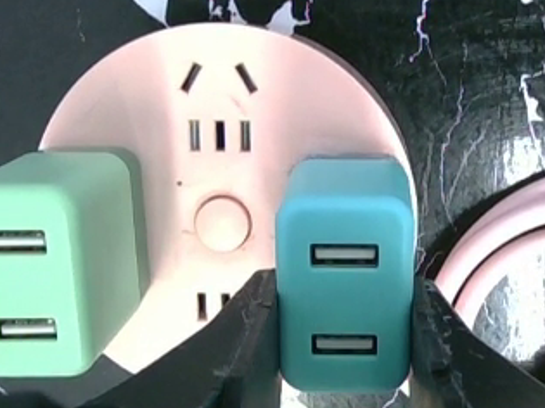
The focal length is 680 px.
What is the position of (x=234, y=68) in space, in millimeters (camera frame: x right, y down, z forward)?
(-9, -32, 161)

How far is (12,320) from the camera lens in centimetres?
14.6

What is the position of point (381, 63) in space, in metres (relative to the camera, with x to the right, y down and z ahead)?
(0.031, -0.040, 0.189)

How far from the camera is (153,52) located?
0.531 feet

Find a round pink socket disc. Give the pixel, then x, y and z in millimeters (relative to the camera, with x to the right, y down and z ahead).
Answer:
[217,116], at (-13, -21, 164)

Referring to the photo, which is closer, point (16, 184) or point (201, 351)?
point (201, 351)

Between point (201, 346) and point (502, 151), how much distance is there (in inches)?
4.80

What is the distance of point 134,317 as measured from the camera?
180 millimetres

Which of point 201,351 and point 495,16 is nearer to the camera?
point 201,351

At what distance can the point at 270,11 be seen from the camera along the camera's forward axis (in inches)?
7.48

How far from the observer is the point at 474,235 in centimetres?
18.9

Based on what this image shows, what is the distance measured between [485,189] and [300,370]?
0.311ft

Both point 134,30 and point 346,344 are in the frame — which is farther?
point 134,30

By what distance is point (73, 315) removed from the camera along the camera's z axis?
142mm

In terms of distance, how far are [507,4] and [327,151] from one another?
0.228 feet

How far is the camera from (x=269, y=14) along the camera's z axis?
0.19 metres

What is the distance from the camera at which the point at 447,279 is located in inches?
7.53

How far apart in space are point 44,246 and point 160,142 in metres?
0.04
